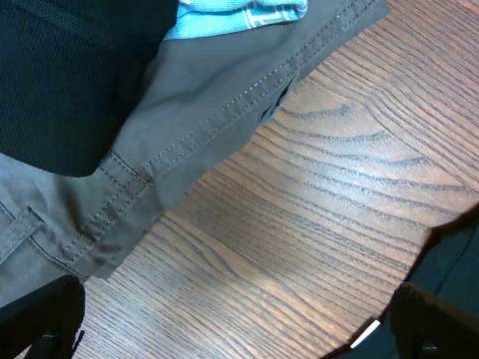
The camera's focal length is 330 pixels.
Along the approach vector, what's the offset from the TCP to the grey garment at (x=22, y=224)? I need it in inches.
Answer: Approximately 2.1 inches
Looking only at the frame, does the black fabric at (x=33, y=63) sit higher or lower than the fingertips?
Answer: Higher
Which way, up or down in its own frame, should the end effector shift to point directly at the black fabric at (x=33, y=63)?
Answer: Up
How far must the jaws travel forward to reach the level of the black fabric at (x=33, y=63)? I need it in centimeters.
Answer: Approximately 4.7 centimeters
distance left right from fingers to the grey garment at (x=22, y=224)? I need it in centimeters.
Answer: Left: 10.1 centimeters
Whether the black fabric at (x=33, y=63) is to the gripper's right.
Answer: No
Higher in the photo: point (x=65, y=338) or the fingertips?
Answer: The fingertips
